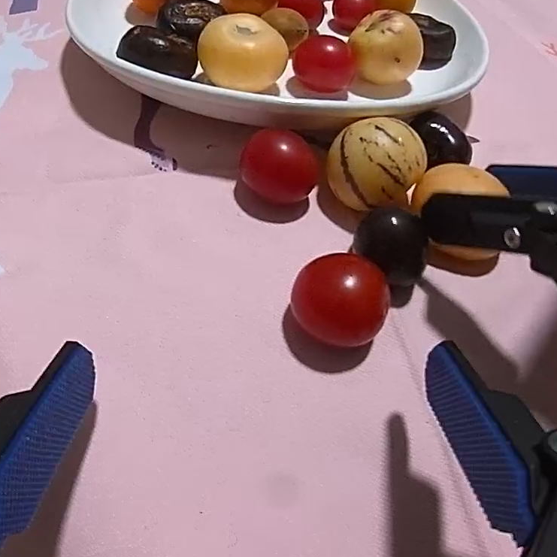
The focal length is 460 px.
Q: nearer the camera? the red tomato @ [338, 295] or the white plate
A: the red tomato
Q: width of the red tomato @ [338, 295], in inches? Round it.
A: 1 in
